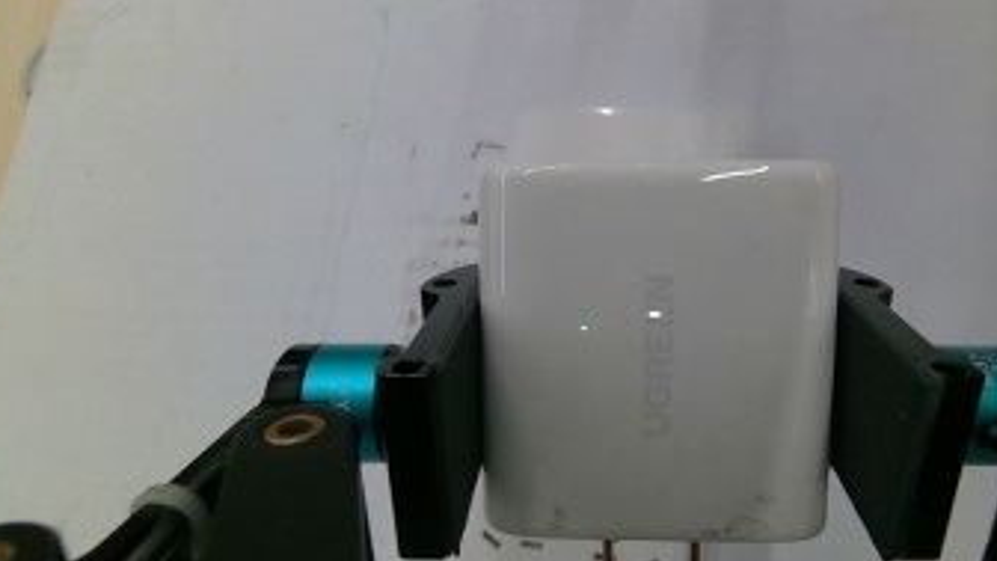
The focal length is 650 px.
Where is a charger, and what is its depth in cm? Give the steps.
Location: (663, 265)
Edge pixels: (660, 164), (660, 538)
Size in the image = 538 - 164 = 374 px
True size ≈ 5.5 cm
Distance from the camera = focal length · true size / size in the image = 650 · 5.5 / 374 = 9.6 cm
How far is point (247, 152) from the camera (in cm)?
31.0
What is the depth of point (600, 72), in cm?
28.5
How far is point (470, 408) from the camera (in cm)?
9.1
